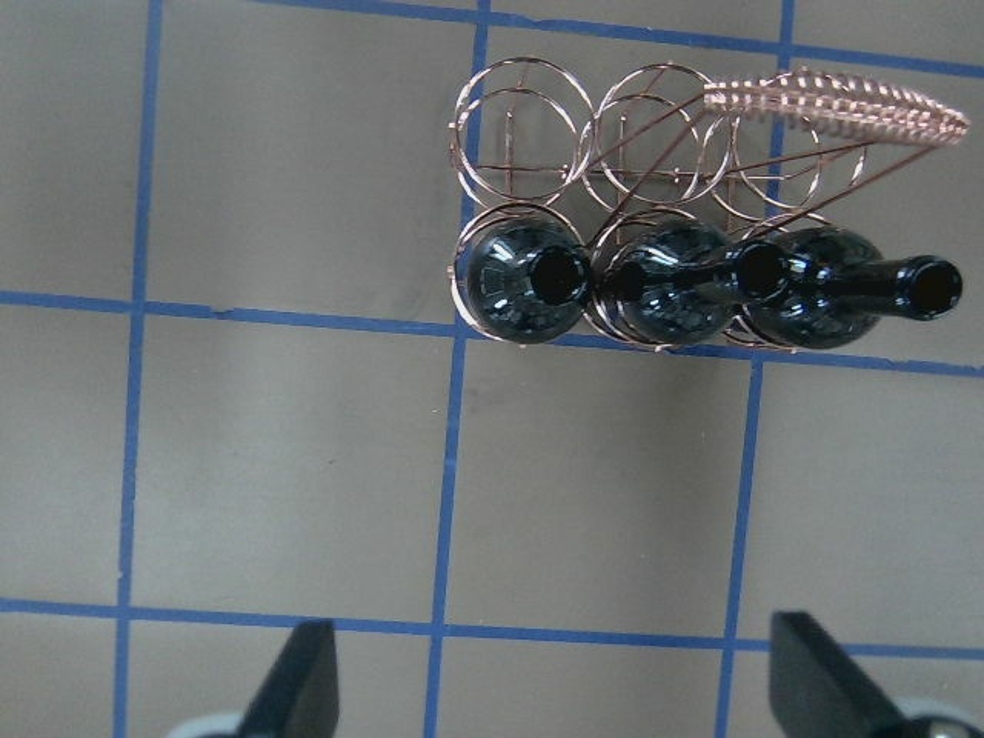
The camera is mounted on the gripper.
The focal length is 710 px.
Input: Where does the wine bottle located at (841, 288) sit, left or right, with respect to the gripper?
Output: right
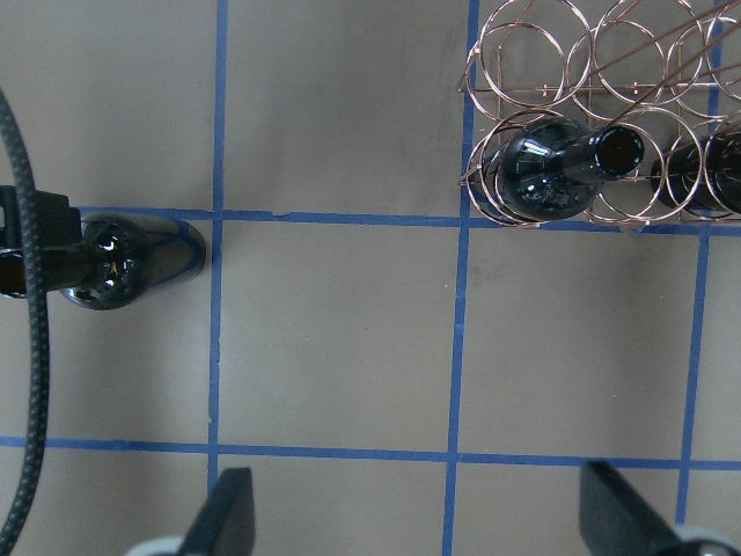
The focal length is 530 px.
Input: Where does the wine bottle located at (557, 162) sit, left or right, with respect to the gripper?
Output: right
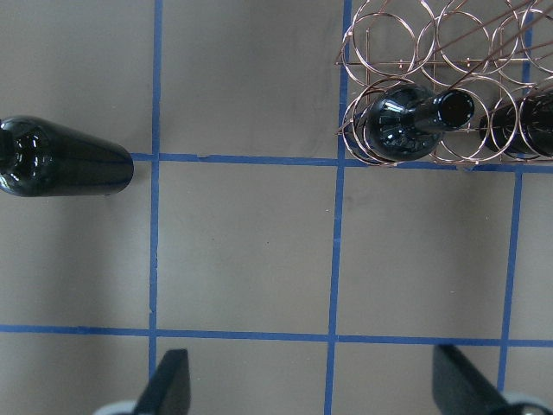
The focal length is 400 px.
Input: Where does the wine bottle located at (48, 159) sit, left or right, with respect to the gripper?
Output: left
